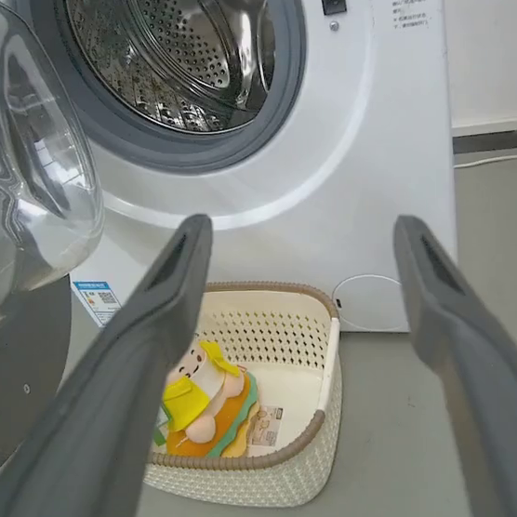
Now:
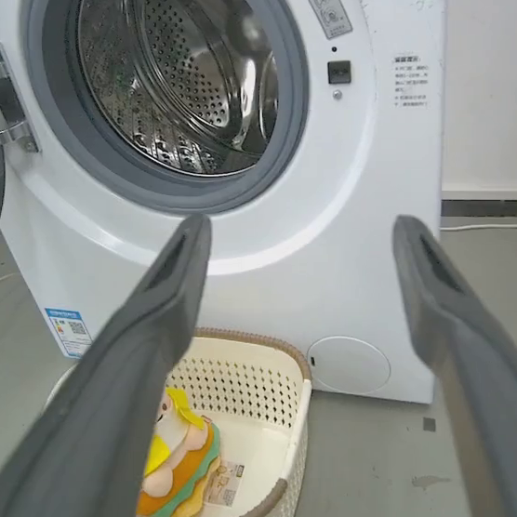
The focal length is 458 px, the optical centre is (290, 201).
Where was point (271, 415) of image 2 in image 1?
[304, 358]
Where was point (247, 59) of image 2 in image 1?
[241, 14]
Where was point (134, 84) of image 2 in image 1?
[130, 53]
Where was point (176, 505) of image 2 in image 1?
[222, 449]
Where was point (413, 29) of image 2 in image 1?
out of view
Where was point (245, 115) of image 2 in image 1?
[246, 74]
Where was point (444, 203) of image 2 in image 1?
[456, 140]
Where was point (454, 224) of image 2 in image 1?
[468, 160]
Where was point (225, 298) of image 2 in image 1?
[242, 252]
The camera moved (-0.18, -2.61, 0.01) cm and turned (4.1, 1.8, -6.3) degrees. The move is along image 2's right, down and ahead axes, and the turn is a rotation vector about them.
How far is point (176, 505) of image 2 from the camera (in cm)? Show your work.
Match in image 1: (222, 449)
Lens distortion: too large to triangulate
Depth by eye ~ 52.5 cm
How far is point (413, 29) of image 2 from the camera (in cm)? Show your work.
Match in image 1: out of view, so can't triangulate
Depth by eye ~ 39.2 cm
